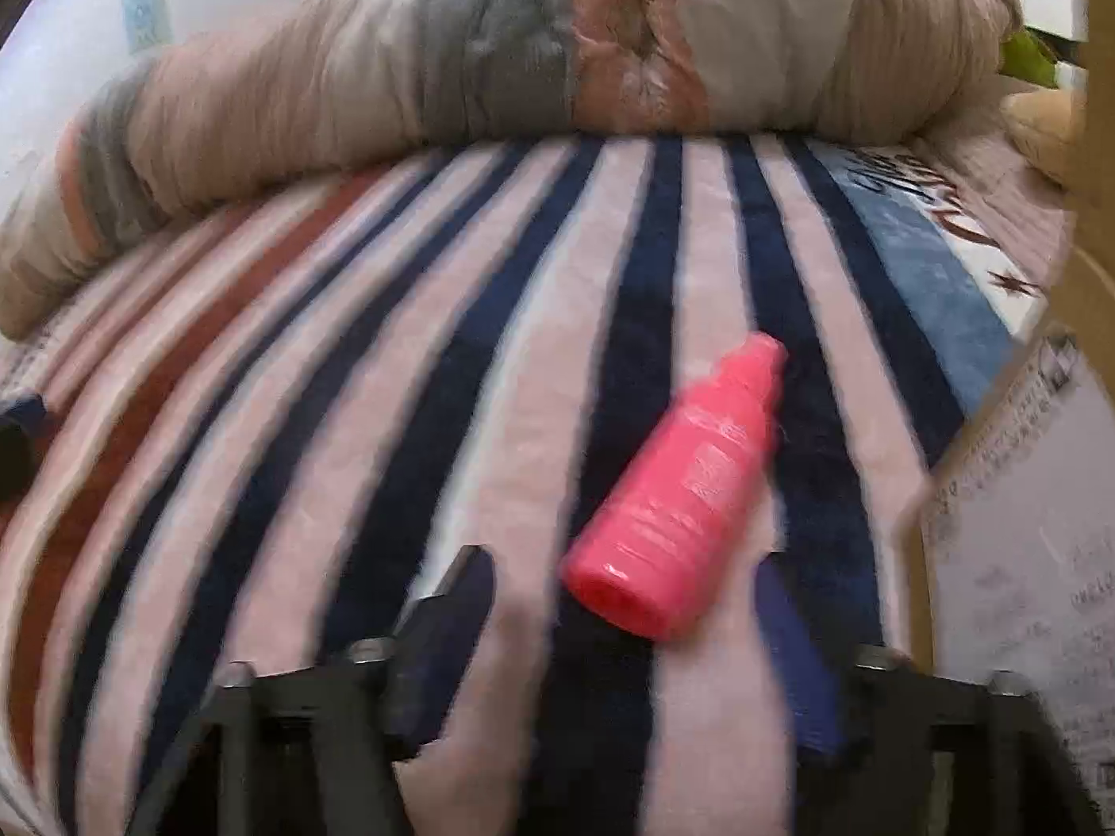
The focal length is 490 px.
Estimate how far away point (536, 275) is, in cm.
24.2
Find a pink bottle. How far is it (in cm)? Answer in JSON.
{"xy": [647, 559], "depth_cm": 11.1}
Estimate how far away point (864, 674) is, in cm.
6.6
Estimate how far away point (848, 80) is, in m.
0.340
